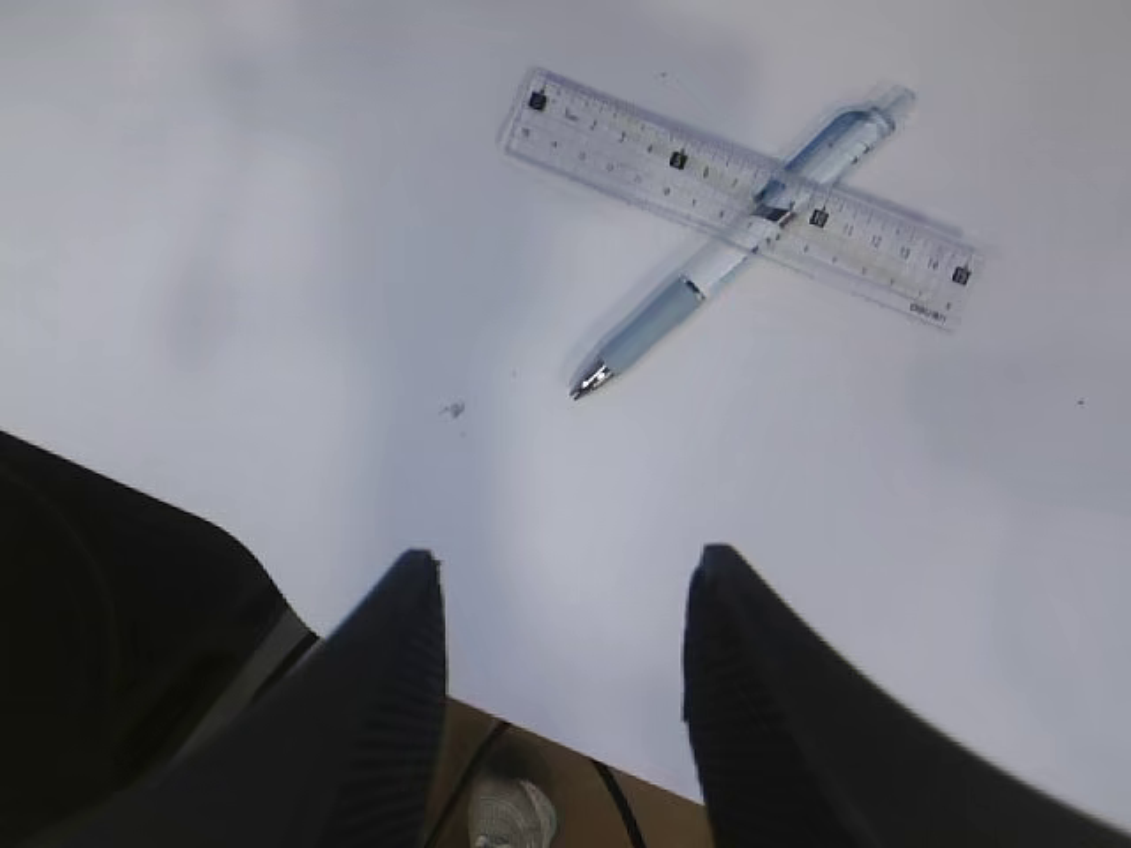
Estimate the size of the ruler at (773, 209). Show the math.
Real size ≈ 16.1 cm
Edges: (515, 106), (969, 287)
Apparent size = √((969 − 515)² + (287 − 106)²) = 489 px
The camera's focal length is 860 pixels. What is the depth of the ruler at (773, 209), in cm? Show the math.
Distance = focal length × real size / apparent size = 860 × 16.1 / 489 = 28.3 cm
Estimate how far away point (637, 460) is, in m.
0.305
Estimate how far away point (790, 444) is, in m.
0.308
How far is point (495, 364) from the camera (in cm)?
29.7
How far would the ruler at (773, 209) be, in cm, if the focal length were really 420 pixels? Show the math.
Distance = focal length × real size / apparent size = 420 × 16.1 / 489 = 13.8 cm
